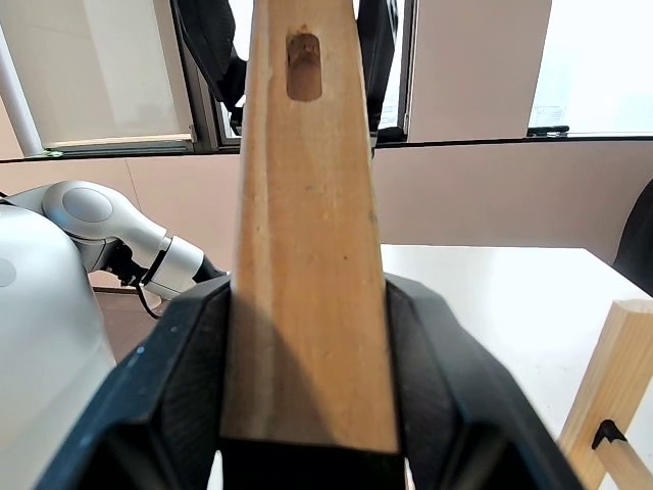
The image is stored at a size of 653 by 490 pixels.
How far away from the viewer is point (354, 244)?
0.09m

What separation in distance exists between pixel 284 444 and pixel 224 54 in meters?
0.16

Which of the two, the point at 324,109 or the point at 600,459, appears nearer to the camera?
the point at 324,109

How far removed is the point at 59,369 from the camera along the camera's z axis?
10.83 inches

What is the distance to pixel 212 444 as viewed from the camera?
0.07 meters

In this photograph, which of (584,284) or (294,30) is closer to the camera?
(294,30)

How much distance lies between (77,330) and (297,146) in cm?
31.4

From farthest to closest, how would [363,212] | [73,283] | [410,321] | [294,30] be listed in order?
[73,283]
[294,30]
[363,212]
[410,321]

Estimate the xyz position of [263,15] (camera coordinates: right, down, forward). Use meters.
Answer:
(-0.019, -0.090, 0.113)

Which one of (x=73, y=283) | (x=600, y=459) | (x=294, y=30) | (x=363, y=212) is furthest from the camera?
(x=73, y=283)

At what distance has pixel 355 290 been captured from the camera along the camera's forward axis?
0.08m

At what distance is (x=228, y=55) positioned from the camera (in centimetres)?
14.3

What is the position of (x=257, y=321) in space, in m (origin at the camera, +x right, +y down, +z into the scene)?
(-0.015, 0.015, 0.078)

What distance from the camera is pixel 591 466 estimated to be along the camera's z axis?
0.23 meters

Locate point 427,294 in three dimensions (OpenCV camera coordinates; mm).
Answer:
(26, 8, 74)

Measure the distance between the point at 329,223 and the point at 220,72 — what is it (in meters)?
0.11

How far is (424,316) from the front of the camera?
0.217 feet

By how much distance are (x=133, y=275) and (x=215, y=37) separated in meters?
0.32

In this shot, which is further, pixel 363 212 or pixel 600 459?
pixel 600 459

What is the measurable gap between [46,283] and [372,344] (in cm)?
31.8

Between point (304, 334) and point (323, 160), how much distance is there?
0.05 m

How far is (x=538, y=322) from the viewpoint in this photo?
0.56 meters

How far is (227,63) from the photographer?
14.4 cm
